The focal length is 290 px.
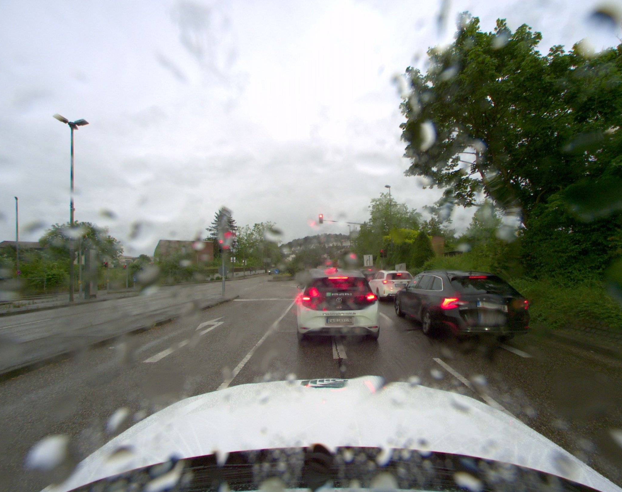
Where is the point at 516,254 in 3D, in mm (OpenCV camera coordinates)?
(7308, 313, 10121)

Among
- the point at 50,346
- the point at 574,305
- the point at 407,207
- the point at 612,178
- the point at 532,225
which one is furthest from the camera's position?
the point at 407,207

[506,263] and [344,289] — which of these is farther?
[506,263]

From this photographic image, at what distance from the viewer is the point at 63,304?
14900mm

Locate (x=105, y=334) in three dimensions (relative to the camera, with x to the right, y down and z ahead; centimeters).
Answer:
(-464, 199, 664)

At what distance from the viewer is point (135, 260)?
3907 cm

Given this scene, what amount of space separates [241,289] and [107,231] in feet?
236

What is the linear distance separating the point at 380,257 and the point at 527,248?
24681 millimetres

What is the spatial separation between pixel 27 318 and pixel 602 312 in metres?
17.2

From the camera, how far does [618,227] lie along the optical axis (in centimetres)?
790

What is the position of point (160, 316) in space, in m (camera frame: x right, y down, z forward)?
(-4.75, 2.20, 9.25)

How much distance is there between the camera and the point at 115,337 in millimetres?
6416

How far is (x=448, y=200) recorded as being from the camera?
1536 cm

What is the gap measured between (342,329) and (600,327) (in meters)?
5.43

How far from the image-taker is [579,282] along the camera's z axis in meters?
7.94

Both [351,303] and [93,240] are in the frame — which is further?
[93,240]

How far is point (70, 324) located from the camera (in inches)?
354

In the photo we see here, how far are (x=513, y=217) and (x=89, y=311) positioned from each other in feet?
60.0

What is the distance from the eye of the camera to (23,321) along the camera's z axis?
10.3 metres

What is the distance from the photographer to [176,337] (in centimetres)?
697

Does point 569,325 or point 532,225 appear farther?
point 532,225

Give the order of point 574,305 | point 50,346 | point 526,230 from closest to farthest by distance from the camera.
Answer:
point 50,346 → point 574,305 → point 526,230

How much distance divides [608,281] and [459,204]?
27.2 feet
